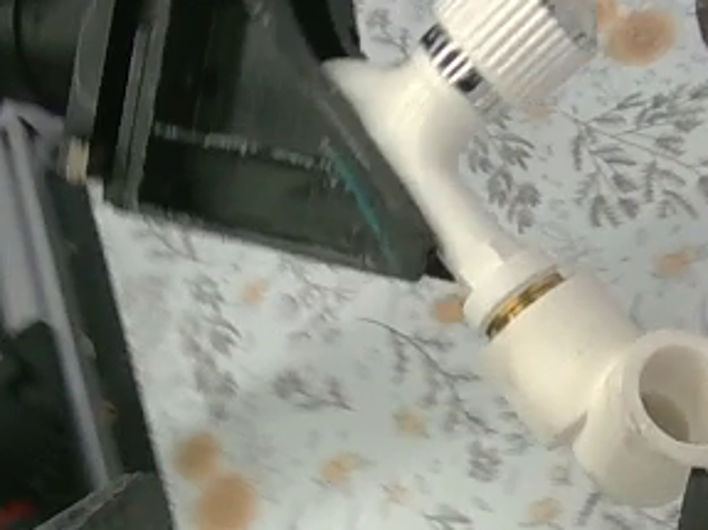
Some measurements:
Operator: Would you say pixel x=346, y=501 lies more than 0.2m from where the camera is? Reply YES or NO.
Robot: YES
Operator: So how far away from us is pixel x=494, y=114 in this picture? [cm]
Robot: Pixel x=494, y=114 sits about 25.1cm away.
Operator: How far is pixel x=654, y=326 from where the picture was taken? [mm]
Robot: Looks like 460mm.
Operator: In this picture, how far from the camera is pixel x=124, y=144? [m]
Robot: 0.264m.
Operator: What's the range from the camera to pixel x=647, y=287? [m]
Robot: 0.473m from the camera.
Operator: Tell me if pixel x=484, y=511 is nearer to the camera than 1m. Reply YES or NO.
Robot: YES
